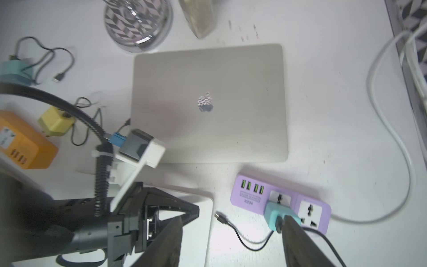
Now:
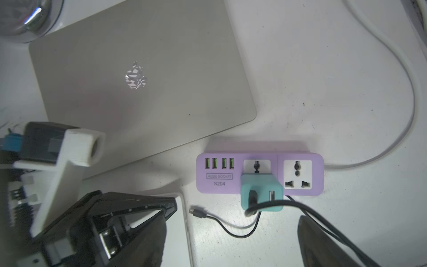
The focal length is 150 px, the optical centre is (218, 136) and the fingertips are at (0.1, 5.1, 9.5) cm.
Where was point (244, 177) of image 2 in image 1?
[270, 204]
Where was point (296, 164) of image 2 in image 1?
[310, 207]
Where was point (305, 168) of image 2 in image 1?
[316, 211]
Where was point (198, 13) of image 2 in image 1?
[262, 73]
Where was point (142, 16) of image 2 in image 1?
[221, 64]
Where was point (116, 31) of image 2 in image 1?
[200, 68]
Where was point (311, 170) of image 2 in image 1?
[320, 214]
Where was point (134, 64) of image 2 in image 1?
[206, 94]
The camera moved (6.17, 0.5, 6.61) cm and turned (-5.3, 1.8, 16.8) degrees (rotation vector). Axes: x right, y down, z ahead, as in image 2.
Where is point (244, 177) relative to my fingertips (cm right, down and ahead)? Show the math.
In image 1: (270, 204)
Lens distortion: small
With the camera's turn undone = (270, 204) rotated by (5.3, -1.8, -16.8) degrees = (278, 171)
Shift in x = 278 - 244 = 34 px
Pixels from centre = 278 - 218 = 60 px
Depth = (focal length * move right - pixels from centre * move ahead) / shift = (150 * 6.17 - 60 * 6.61) / 34 = (925.5 - 396.6) / 34 = 528.9 / 34 = 15.6 cm
Right of the camera ≈ 2.7 cm
Down from the camera ≈ 3.9 cm
Offset = (right, down, depth) - fingertips = (2.7, 3.9, 15.6) - (0.1, 5.1, 9.5) = (2.6, -1.2, 6.1) cm
Would the fingertips close on that exact spot? no
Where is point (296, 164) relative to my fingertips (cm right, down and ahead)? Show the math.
In image 1: (310, 207)
Lens distortion: small, but non-square pixels can throw off triangulation
Estimated depth ≈ 18.2 cm
Right of the camera ≈ 9.4 cm
Down from the camera ≈ 3.2 cm
Offset = (right, down, depth) - fingertips = (9.4, 3.2, 18.2) - (0.1, 5.1, 9.5) = (9.3, -1.9, 8.7) cm
Would the fingertips close on that exact spot? no
